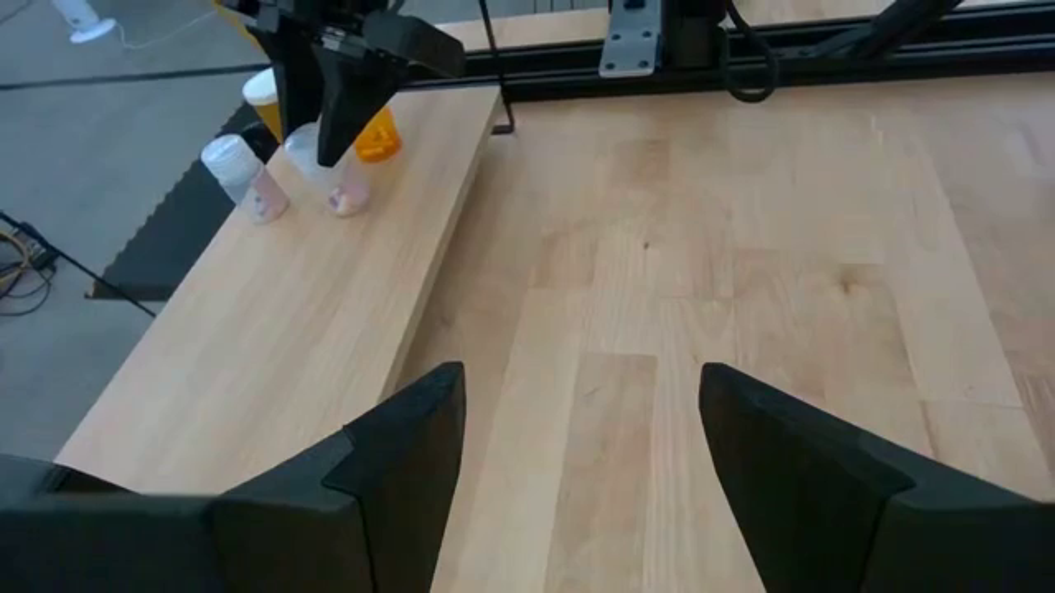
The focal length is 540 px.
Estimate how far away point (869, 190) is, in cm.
37.8
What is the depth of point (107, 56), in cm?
320.0
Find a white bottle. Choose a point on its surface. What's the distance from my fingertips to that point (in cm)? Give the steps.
Where the fingertips would meet: at (581, 396), depth ≈ 11.0 cm
White bottle: at (233, 163), depth ≈ 37.3 cm
Ahead = object depth - fingertip depth = 37.3 - 11.0 = 26.3 cm
Right of the fingertips ≈ -22.1 cm
Down from the fingertips ≈ -11.7 cm
Total distance = sqrt(ahead^2 + right^2 + down^2) = sqrt(26.3^2 + (-22.1)^2 + (-11.7)^2) = 36.3 cm
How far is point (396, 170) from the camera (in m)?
0.42
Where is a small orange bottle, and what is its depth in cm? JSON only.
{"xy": [379, 142], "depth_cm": 42.8}
